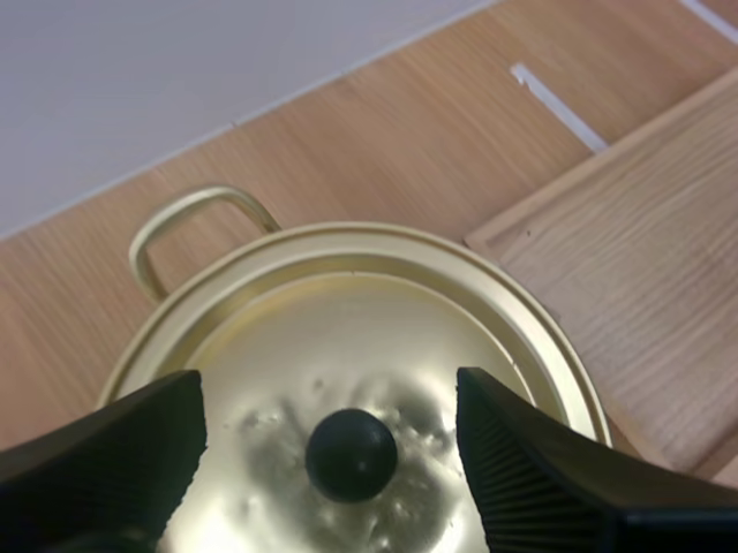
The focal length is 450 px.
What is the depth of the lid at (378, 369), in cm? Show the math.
Physical size: about 16.3 cm
Opposite edges: (114, 369), (584, 369)
Size in the image = 584 - 114 = 470 px
Distance = focal length * physical size / size in the image = 450 * 16.3 / 470 = 15.6 cm
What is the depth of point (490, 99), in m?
0.30
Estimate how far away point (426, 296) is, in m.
0.17
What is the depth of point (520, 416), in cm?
8.5
